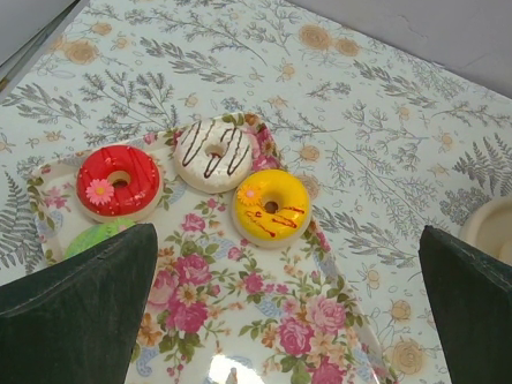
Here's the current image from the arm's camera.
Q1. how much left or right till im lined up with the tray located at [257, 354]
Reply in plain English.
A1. 2.7 cm left, more or less.

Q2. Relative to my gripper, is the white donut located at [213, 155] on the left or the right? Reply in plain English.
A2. I'm going with left.

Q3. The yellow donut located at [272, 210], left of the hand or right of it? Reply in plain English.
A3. For the yellow donut located at [272, 210], it's left.

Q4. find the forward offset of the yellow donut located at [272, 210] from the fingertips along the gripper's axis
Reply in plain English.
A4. Something like 15.3 cm.

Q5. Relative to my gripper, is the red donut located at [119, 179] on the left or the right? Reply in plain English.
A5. Easy: left.

